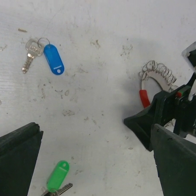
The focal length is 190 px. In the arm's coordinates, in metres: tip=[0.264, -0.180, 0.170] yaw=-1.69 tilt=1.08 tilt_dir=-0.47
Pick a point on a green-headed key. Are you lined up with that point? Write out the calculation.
Green-headed key: pixel (58, 175)
Going straight down, the gripper lands at: (42, 124)
Error right in the picture ≈ 0.028 m
Error up in the picture ≈ -0.079 m
Picture right, in the arm's axes = (cos(yaw), sin(yaw)) = (cos(-1.69), sin(-1.69)) = (-0.119, -0.993)
Picture up, in the arm's axes = (-sin(yaw), cos(yaw)) = (0.993, -0.119)
Move = error right * picture right + error up * picture up = 0.028 * (-0.119, -0.993) + (-0.079) * (0.993, -0.119) = (-0.082, -0.018) m
New position = tip + move = (0.264, -0.180) + (-0.082, -0.018) = (0.182, -0.198) m
Length of the move = sqrt((-0.082)^2 + (-0.018)^2) = 0.084 m
Lined up (within 0.02 m)? 0.084 >= 0.02, so no
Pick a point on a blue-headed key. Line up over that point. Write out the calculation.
Blue-headed key: pixel (53, 59)
Going straight down, the gripper lands at: (42, 124)
Error right in the picture ≈ 0.012 m
Error up in the picture ≈ 0.100 m
Picture right, in the arm's axes = (cos(yaw), sin(yaw)) = (cos(-1.69), sin(-1.69)) = (-0.119, -0.993)
Picture up, in the arm's axes = (-sin(yaw), cos(yaw)) = (0.993, -0.119)
Move = error right * picture right + error up * picture up = 0.012 * (-0.119, -0.993) + 0.100 * (0.993, -0.119) = (0.098, -0.024) m
New position = tip + move = (0.264, -0.180) + (0.098, -0.024) = (0.362, -0.204) m
Length of the move = sqrt(0.098^2 + (-0.024)^2) = 0.101 m
Lined up before moving (within 0.02 m)? 0.101 >= 0.02, so no
